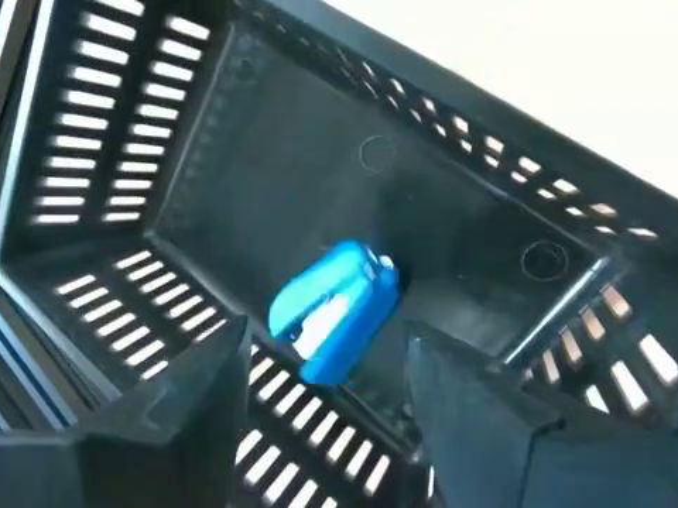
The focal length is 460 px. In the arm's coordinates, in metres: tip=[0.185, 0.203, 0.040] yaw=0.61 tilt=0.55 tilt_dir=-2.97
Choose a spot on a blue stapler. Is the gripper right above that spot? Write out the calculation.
Blue stapler: at (334, 306)
Spot straight below the gripper: (357, 318)
Error right in the image ≈ -0.008 m
Error up in the image ≈ 0.003 m
Image right, in the arm's axes = (cos(yaw), sin(yaw)) = (cos(0.61), sin(0.61)) = (0.820, 0.573)
Image up, in the arm's axes = (-sin(yaw), cos(yaw)) = (-0.573, 0.820)
Move = error right * image right + error up * image up = -0.008 * (0.820, 0.573) + 0.003 * (-0.573, 0.820) = (-0.008, -0.002) m
Target = tip + move = (0.185, 0.203) + (-0.008, -0.002) = (0.177, 0.201) m
Length of the move = sqrt((-0.008)^2 + (-0.002)^2) = 0.008 m
Lined up (within 0.02 m)? 0.008 < 0.02, so yes
